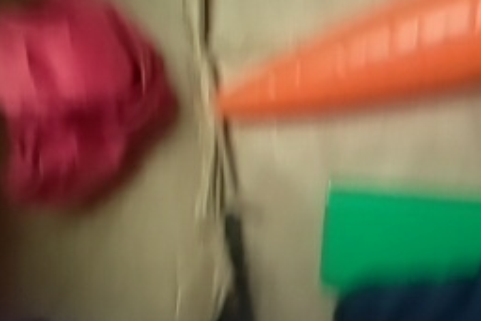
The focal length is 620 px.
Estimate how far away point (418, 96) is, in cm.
19.1
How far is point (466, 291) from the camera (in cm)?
14.8
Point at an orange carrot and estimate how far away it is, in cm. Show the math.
Pixel: (466, 30)
Endpoints: (370, 10), (395, 101)
Size in pixels = √((395 − 370)² + (101 − 10)²) = 94 px
Physical size ≈ 2.7 cm
Depth = focal length × physical size / size in pixels = 620 × 2.7 / 94 = 17.8 cm
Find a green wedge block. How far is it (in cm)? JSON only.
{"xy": [384, 233], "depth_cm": 17.6}
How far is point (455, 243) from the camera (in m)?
0.17
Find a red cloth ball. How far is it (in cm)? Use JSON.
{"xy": [77, 87], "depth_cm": 15.0}
